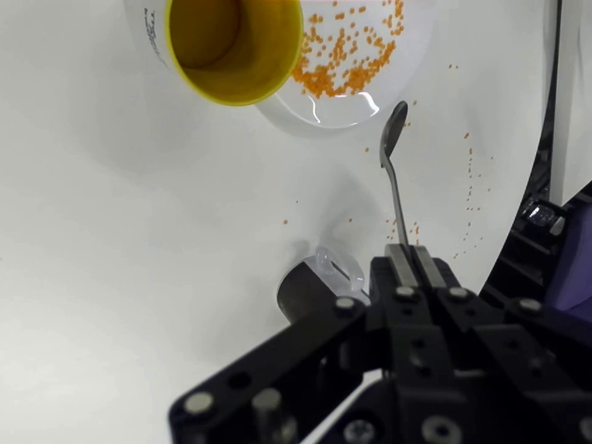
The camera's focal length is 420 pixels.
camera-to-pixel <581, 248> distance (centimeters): 136.9
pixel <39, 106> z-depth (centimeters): 29.0
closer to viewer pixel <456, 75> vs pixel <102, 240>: pixel <102, 240>
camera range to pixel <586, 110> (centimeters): 60.4
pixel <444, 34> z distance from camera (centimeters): 43.3
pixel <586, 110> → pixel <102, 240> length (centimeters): 66.7
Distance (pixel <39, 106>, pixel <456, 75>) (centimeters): 40.6
